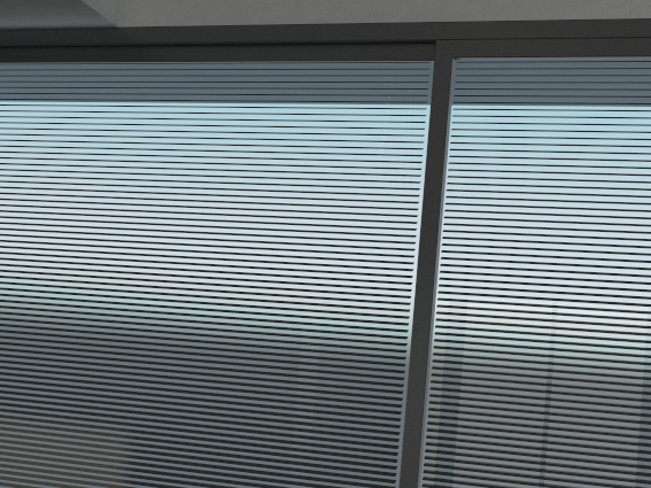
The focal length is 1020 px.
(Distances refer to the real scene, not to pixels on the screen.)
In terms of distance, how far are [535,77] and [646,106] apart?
0.30m

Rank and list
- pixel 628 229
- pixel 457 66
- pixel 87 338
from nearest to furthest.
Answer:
pixel 628 229, pixel 457 66, pixel 87 338

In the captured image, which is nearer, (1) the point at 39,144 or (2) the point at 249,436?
(2) the point at 249,436

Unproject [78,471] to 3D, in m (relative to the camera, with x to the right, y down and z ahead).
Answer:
(-0.74, 0.68, 2.98)

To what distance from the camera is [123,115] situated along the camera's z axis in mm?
3105

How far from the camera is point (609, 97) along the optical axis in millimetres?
2681

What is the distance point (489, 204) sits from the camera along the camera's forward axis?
2734 millimetres

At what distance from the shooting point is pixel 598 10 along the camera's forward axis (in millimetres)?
2727

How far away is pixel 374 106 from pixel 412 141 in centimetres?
16

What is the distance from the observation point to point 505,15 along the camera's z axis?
9.17ft

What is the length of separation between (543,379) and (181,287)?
106 cm

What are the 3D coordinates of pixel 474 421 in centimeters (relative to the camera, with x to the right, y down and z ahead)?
(39, 47, 266)

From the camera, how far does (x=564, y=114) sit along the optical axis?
8.92 ft

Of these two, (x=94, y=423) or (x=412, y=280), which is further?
(x=94, y=423)

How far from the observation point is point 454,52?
2.82m

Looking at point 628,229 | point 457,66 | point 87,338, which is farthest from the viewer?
point 87,338

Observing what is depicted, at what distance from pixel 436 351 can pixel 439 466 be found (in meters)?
0.30

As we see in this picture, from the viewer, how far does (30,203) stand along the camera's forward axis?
10.3ft

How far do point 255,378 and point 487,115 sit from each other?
3.15 feet

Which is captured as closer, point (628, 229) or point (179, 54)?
point (628, 229)

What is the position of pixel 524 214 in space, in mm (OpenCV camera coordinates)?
(522, -77, 2699)

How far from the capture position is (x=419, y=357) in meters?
2.73

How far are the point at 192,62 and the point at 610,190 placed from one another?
1266 mm
